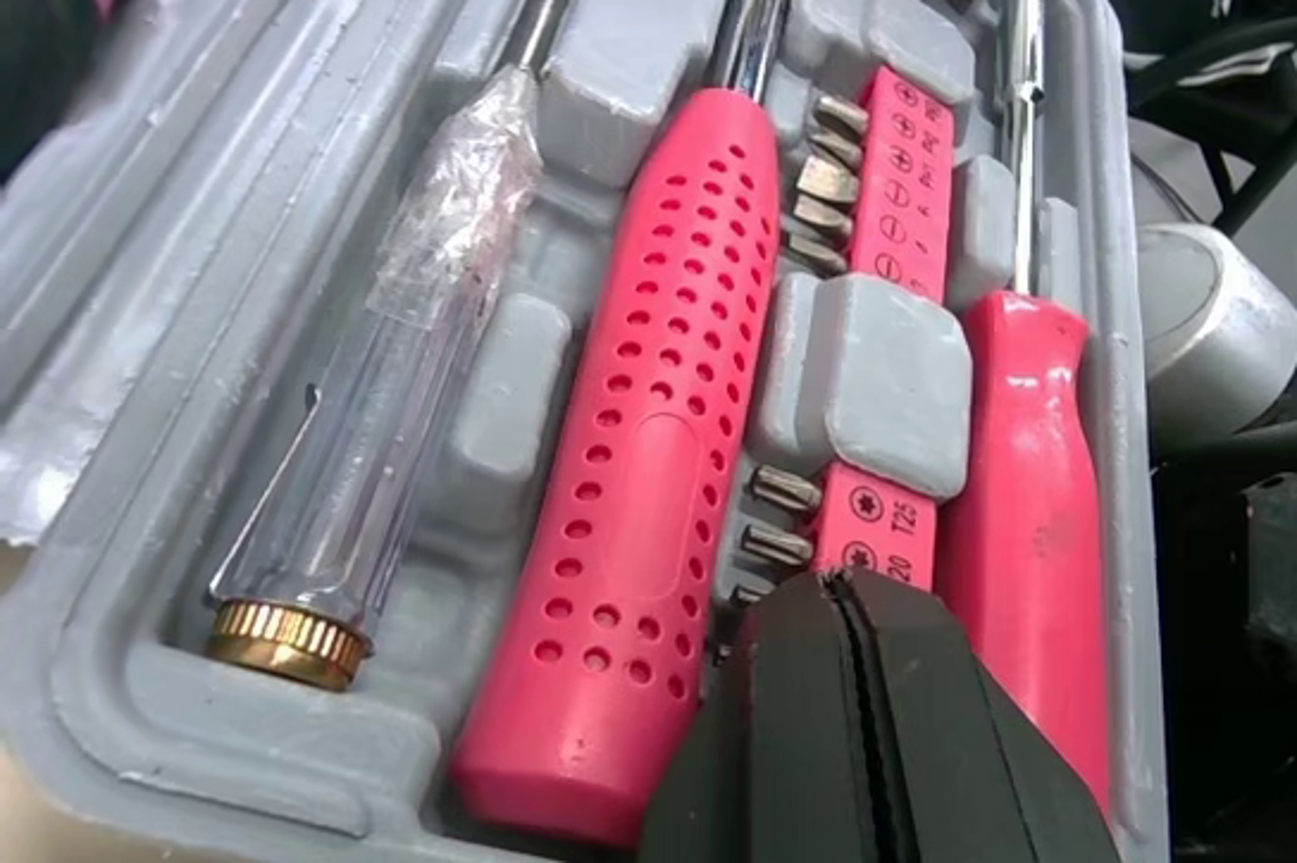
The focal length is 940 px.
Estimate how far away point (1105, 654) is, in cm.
11.8
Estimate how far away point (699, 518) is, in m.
0.102
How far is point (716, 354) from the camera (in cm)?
11.0
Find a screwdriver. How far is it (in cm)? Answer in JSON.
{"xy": [590, 687], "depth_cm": 8.9}
